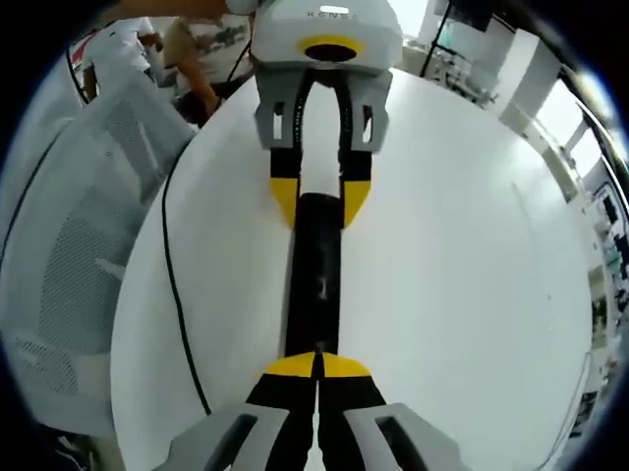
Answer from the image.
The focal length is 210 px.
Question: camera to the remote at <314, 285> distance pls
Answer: Looks like 15.0 centimeters.

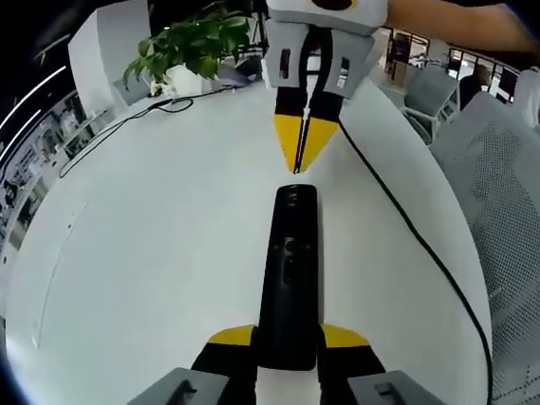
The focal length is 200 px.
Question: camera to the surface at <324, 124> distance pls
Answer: Looks like 14.0 centimeters.

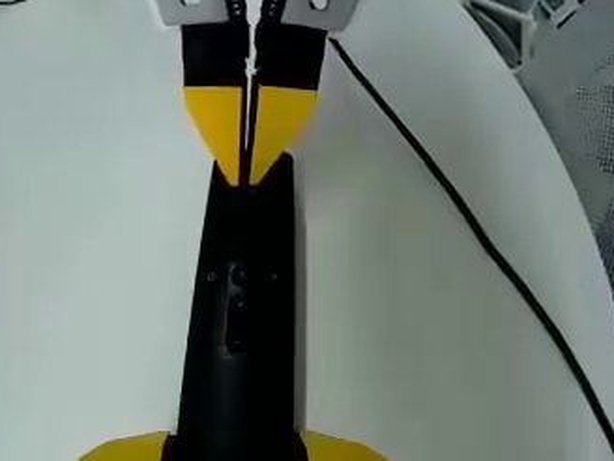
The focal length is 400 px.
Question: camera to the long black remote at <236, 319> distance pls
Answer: Looks like 13.8 centimeters.

